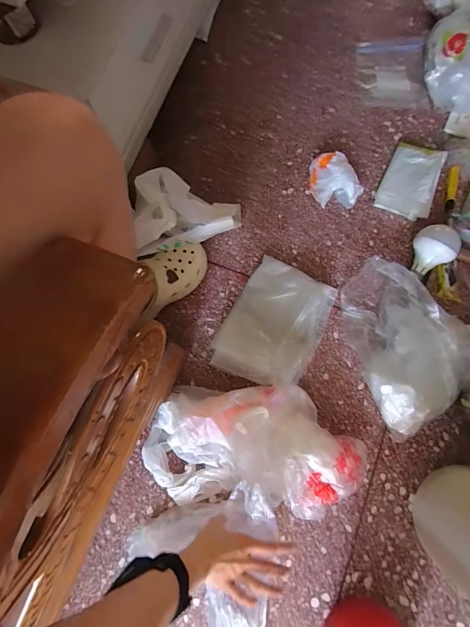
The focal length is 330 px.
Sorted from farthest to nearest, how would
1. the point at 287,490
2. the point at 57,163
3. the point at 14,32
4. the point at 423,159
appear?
the point at 423,159 → the point at 287,490 → the point at 14,32 → the point at 57,163

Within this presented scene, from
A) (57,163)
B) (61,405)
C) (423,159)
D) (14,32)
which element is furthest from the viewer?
(423,159)

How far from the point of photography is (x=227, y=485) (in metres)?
0.673

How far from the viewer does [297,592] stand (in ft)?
2.145

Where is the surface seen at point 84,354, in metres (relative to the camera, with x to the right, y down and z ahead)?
(-0.103, 0.028, 0.224)

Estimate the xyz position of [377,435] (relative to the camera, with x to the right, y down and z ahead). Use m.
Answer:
(0.307, 0.262, 0.706)

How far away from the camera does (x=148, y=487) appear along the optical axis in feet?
2.300

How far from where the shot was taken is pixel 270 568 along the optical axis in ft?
1.700

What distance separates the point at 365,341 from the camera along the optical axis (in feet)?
2.458

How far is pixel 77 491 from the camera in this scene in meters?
0.432

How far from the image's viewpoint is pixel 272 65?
2.999ft

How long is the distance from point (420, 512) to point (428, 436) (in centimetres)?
15.2

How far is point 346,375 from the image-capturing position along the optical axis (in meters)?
0.737

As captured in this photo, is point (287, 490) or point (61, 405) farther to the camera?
point (287, 490)

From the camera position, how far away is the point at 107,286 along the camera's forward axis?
260 mm

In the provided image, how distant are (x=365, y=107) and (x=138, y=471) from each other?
1.073m

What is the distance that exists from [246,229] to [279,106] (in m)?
0.374

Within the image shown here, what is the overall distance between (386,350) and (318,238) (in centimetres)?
30.9

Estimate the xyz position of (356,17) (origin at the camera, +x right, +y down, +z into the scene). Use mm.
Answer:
(365, -890, 986)

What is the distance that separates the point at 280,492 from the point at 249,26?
1.202 m

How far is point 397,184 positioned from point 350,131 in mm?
193

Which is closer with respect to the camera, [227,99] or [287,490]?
[287,490]

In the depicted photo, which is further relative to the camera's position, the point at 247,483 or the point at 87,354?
the point at 247,483
